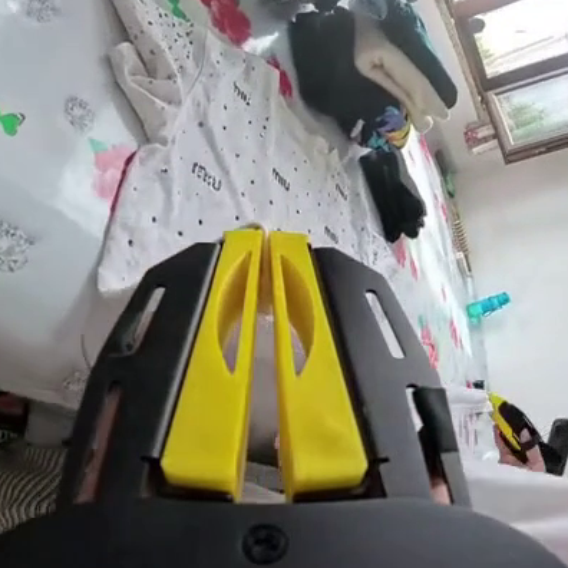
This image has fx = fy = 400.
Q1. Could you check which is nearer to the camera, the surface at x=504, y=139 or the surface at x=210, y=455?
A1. surface at x=210, y=455

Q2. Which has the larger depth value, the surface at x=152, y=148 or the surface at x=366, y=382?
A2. surface at x=152, y=148

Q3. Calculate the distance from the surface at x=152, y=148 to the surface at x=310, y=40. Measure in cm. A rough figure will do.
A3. 56

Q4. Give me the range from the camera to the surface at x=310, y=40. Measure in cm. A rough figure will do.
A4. 74

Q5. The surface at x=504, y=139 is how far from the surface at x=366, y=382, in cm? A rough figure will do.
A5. 239

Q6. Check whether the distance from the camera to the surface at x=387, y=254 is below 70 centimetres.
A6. nope

